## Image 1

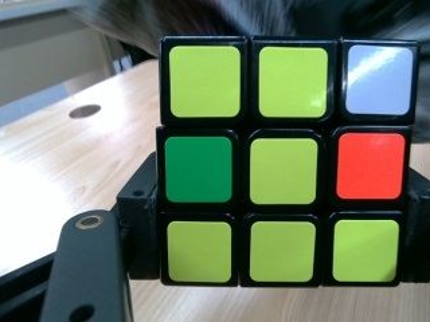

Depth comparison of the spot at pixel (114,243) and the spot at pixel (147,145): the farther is the spot at pixel (147,145).
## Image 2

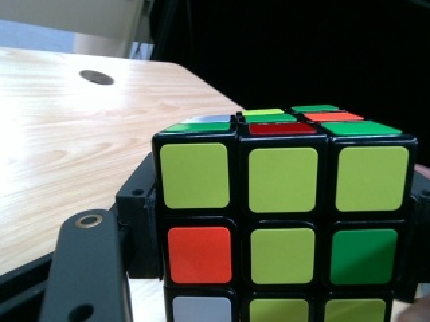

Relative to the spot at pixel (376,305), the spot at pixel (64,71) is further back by fourteen inches.
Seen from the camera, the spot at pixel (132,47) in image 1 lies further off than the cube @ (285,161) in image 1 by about fifty-four inches.
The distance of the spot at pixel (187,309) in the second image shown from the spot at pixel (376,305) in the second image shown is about two inches.
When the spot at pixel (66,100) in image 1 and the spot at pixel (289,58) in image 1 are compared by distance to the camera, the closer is the spot at pixel (289,58) in image 1.
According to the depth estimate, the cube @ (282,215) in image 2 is three inches from the camera.
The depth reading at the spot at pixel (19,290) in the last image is three inches.
